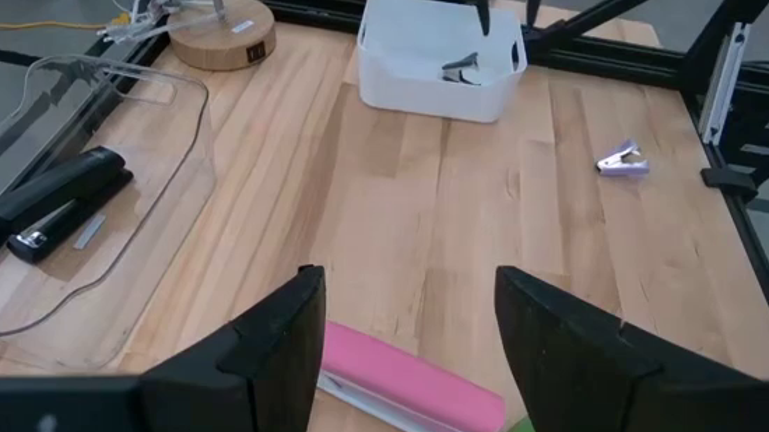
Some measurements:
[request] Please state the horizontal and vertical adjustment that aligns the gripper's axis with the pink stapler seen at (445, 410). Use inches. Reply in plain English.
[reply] I'd say 1.4 in to the right and 6.3 in down.
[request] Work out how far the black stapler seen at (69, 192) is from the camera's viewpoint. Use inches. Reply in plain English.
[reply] Roughly 15.9 in from the viewpoint.
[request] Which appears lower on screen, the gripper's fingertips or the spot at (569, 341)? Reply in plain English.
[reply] The spot at (569, 341) is lower in the frame.
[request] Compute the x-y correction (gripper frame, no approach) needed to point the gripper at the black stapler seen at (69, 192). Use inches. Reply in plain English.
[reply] The in-plane displacement from the gripper axis to the black stapler seen at (69, 192) amounts to 11.2 in to the left and 2.6 in down.
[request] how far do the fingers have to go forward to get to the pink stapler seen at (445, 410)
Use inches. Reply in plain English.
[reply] Approximately 5.0 in.
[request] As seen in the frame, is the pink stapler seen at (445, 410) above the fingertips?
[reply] No.
